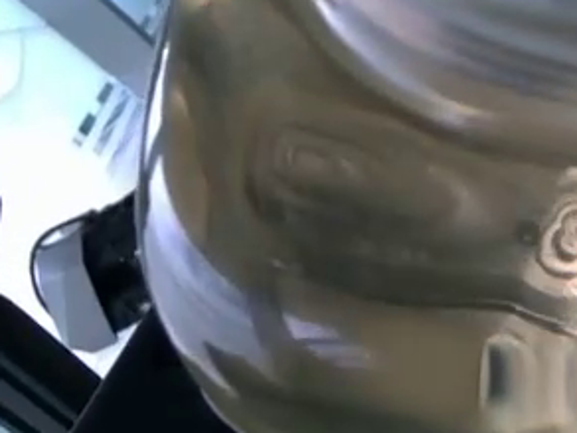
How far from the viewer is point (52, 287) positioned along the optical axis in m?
0.76

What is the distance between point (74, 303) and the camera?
0.76 meters

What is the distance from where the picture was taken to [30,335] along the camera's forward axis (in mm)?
333

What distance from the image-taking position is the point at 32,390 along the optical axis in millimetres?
332
